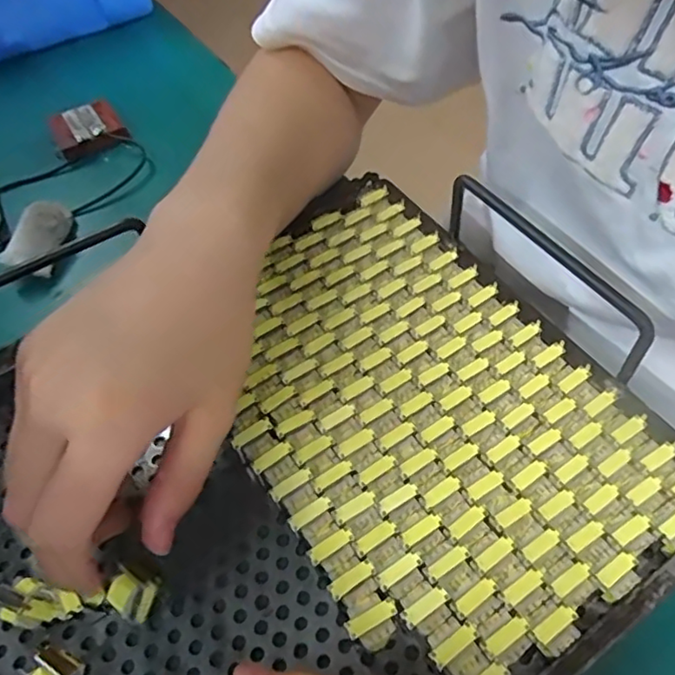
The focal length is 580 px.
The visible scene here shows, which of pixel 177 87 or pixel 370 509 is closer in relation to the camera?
pixel 370 509

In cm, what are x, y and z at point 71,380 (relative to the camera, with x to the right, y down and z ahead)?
(-8.8, 1.5, 20.2)

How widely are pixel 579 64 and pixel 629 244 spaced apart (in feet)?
0.288

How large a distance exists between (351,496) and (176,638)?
0.297 feet

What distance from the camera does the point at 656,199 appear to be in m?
0.262

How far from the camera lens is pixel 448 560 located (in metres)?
0.229

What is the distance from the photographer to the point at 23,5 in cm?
53.1

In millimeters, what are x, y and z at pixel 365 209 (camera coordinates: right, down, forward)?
(18, -76, 357)

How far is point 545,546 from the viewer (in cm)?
22.7

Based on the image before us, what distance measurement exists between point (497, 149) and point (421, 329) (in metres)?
0.124

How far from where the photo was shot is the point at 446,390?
27.7 cm

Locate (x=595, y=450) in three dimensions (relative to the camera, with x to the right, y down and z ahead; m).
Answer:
(0.115, 0.051, 0.250)

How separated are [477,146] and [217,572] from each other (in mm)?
502

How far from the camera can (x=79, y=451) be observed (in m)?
0.196

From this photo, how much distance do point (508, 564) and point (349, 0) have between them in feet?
0.935

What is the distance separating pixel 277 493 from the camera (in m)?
0.253

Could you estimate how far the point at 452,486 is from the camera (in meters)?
0.247

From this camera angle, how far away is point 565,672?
204mm

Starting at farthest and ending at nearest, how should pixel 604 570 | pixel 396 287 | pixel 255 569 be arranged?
pixel 396 287
pixel 255 569
pixel 604 570

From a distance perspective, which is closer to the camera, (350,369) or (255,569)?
(255,569)

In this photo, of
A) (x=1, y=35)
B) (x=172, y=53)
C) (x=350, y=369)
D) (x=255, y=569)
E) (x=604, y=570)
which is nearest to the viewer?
(x=604, y=570)

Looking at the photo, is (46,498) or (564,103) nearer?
(46,498)

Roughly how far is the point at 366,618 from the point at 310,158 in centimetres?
23.8
